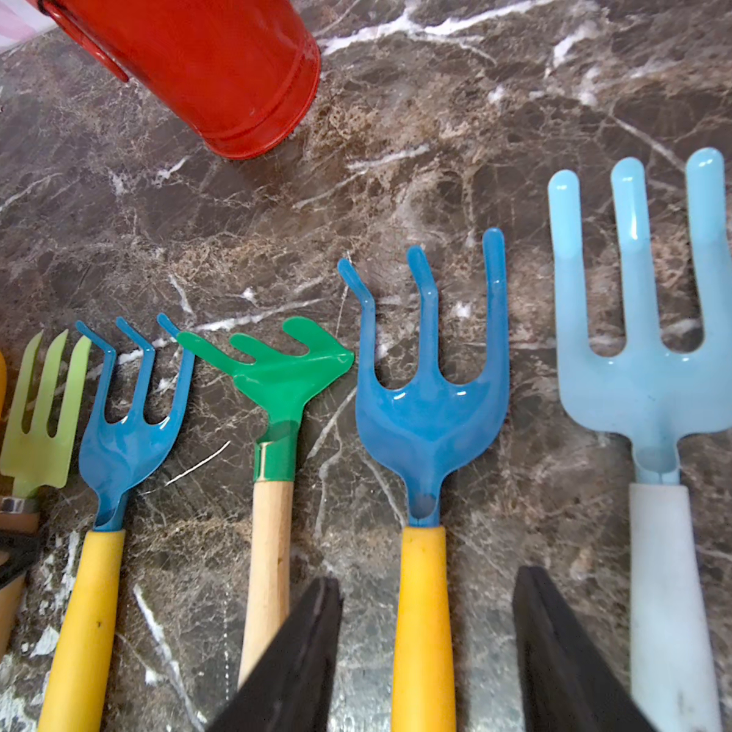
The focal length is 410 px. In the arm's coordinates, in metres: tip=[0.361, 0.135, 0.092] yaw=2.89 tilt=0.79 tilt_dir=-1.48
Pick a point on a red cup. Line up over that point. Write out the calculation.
Red cup: pixel (226, 57)
Spot straight below the gripper: (491, 555)
Error right in the picture ≈ -0.114 m
Error up in the picture ≈ 0.218 m
Picture right, in the arm's axes = (cos(yaw), sin(yaw)) = (cos(2.89), sin(2.89)) = (-0.969, 0.249)
Picture up, in the arm's axes = (-sin(yaw), cos(yaw)) = (-0.249, -0.969)
Move = error right * picture right + error up * picture up = -0.114 * (-0.969, 0.249) + 0.218 * (-0.249, -0.969) = (0.056, -0.240) m
Target = tip + move = (0.361, 0.135) + (0.056, -0.240) = (0.417, -0.105) m
Distance to move = sqrt(0.056^2 + (-0.240)^2) = 0.246 m
Lined up already (within 0.02 m)? 0.246 >= 0.02, so no
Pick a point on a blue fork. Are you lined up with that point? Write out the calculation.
Blue fork: pixel (657, 394)
Spot straight below the gripper: (491, 555)
Error right in the picture ≈ 0.065 m
Error up in the picture ≈ 0.056 m
Picture right, in the arm's axes = (cos(yaw), sin(yaw)) = (cos(2.89), sin(2.89)) = (-0.969, 0.249)
Picture up, in the arm's axes = (-sin(yaw), cos(yaw)) = (-0.249, -0.969)
Move = error right * picture right + error up * picture up = 0.065 * (-0.969, 0.249) + 0.056 * (-0.249, -0.969) = (-0.077, -0.038) m
Target = tip + move = (0.361, 0.135) + (-0.077, -0.038) = (0.284, 0.097) m
Distance to move = sqrt((-0.077)^2 + (-0.038)^2) = 0.086 m
Lined up (within 0.02 m)? 0.086 >= 0.02, so no
